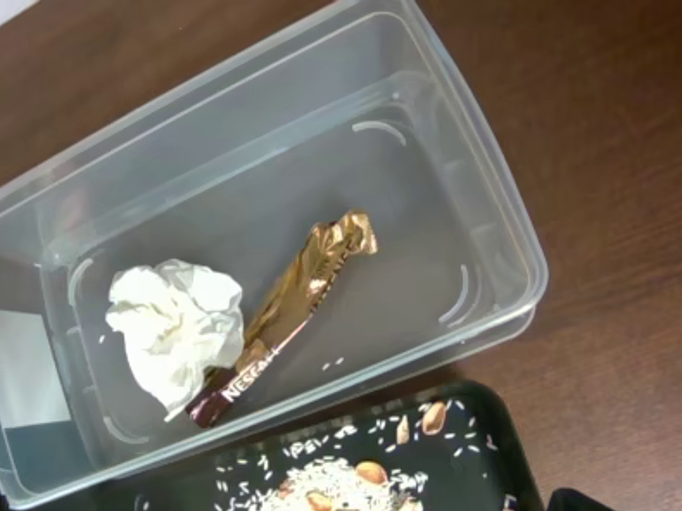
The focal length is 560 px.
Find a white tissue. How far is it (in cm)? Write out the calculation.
Pixel: (175, 313)
Endpoints: (127, 354), (241, 296)
Size in the image = √((241 - 127)² + (354 - 296)²) = 128 px
Real size ≈ 8.2 cm
Depth = focal length × real size / size in the image = 560 × 8.2 / 128 = 35.9 cm
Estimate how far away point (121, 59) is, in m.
0.45
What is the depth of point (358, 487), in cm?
35.6
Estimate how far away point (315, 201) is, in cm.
38.8
